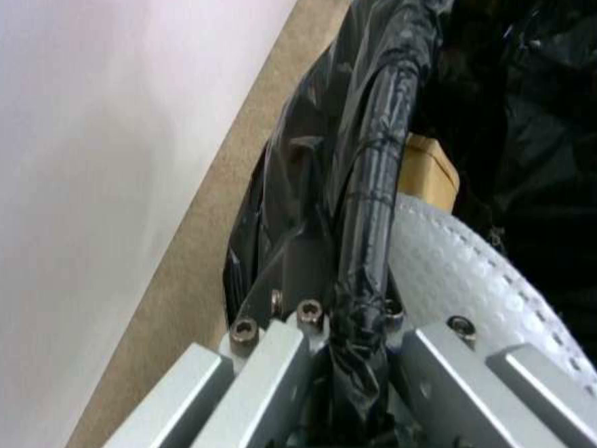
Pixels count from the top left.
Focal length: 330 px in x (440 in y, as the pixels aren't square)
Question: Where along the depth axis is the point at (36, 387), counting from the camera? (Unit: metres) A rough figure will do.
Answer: Roughly 0.29 metres.

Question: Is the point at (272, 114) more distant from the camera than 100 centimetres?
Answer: No.

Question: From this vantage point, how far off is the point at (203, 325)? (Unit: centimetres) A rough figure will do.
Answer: Roughly 49 centimetres.

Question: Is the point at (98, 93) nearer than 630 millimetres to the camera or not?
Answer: Yes.

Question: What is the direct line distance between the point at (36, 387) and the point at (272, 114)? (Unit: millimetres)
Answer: Roughly 558 millimetres.

